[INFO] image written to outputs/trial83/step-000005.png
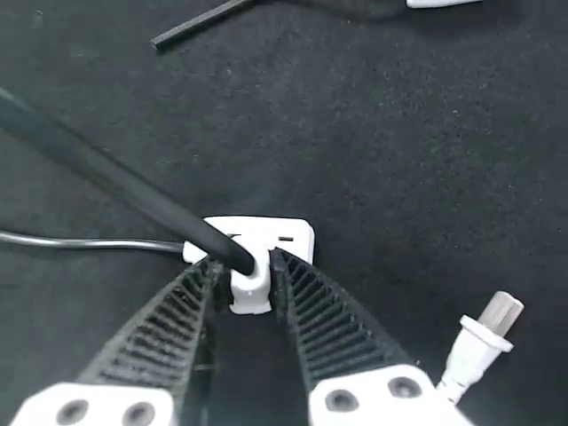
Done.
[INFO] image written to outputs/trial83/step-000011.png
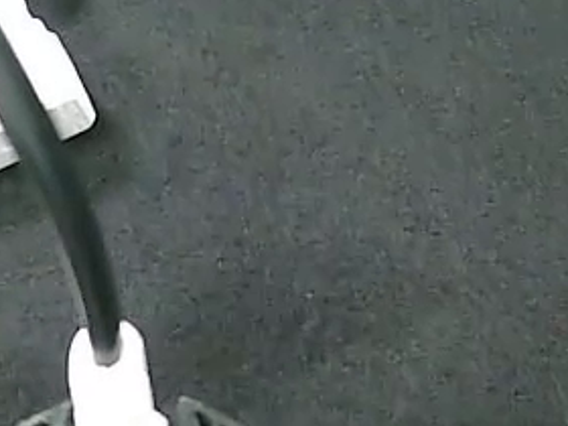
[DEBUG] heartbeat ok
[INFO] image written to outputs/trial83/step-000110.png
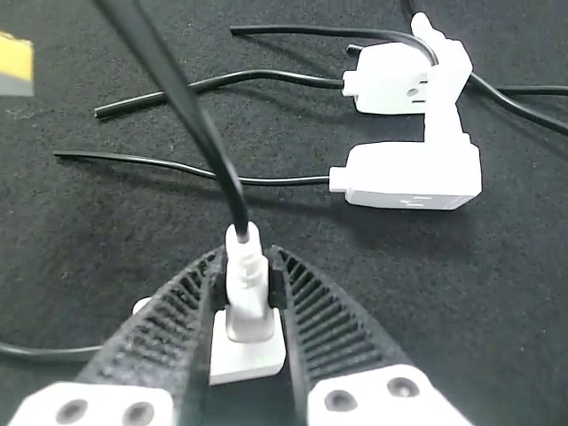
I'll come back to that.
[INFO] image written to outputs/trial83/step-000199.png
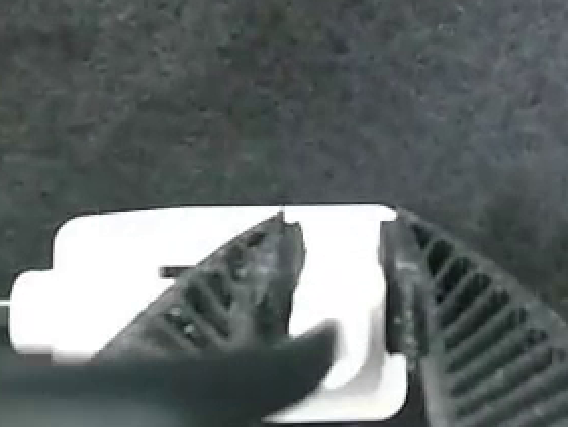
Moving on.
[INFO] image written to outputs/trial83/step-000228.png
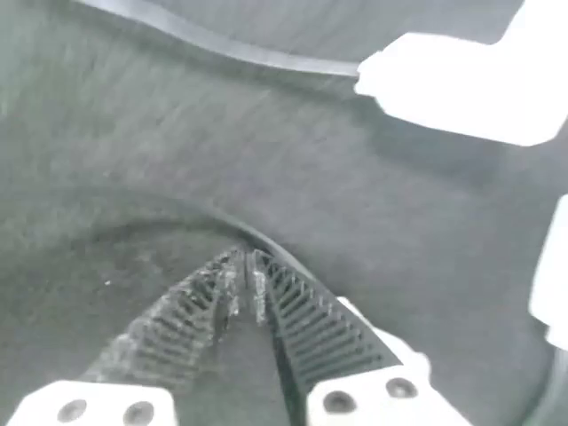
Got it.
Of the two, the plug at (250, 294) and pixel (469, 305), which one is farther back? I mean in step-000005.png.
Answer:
pixel (469, 305)
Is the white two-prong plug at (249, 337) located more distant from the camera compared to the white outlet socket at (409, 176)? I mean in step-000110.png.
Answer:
no
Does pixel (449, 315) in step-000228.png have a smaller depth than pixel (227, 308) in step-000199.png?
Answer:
no
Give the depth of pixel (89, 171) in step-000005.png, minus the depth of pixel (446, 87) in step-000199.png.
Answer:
-6.2 centimeters
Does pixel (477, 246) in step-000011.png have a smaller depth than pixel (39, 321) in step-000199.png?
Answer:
no
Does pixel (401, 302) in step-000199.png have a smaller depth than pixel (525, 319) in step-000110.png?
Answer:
yes
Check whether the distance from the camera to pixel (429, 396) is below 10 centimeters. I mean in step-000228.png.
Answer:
yes
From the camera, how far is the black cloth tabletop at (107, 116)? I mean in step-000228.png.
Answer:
roughly 13.8 centimeters
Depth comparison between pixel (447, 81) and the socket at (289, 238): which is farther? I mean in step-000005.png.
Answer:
pixel (447, 81)
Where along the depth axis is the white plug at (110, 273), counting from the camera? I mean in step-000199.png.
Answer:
roughly 13.6 centimeters
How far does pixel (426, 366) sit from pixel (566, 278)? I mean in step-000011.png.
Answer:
roughly 4.0 centimeters
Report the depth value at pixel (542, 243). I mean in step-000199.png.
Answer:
roughly 14.0 centimeters
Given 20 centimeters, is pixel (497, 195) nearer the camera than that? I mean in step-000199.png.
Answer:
yes
